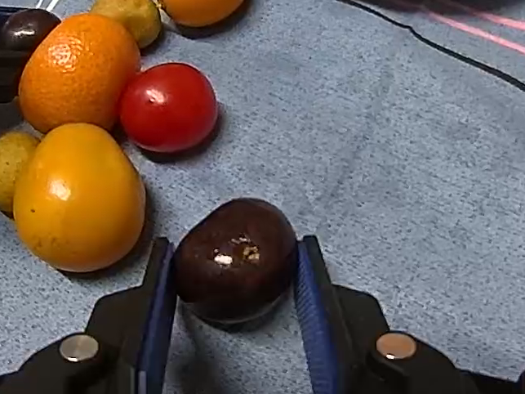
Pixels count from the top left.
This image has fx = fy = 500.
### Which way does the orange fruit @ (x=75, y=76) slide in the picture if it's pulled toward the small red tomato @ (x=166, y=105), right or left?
Right

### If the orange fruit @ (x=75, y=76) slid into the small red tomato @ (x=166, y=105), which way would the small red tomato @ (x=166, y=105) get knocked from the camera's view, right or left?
Right

